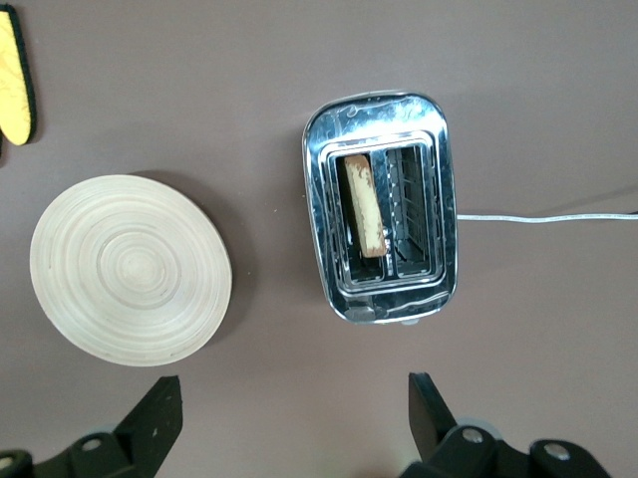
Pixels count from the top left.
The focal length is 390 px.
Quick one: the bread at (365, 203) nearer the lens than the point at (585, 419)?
Yes

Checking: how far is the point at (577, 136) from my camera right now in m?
Close to 0.567 m.

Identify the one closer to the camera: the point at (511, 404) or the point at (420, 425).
Should be the point at (420, 425).

